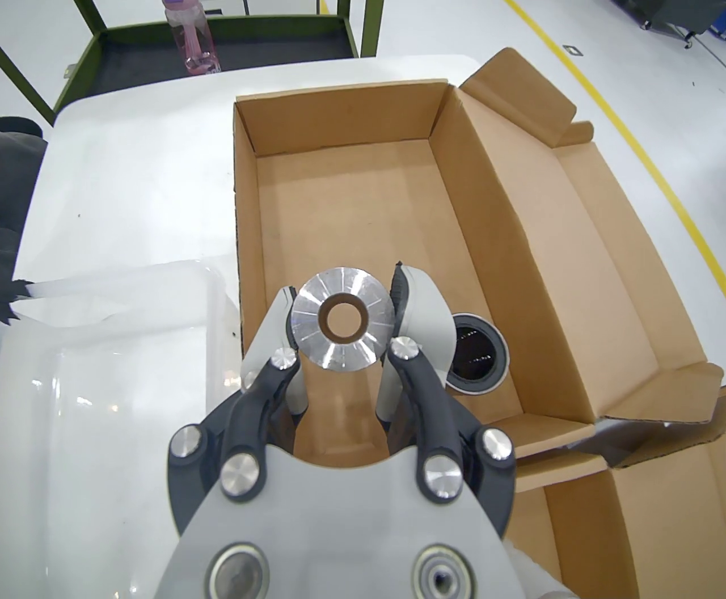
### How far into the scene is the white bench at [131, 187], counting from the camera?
290 mm

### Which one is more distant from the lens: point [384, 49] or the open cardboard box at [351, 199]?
Point [384, 49]

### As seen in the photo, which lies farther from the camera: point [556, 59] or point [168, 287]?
Point [556, 59]

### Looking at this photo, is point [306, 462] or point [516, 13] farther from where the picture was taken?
Point [516, 13]

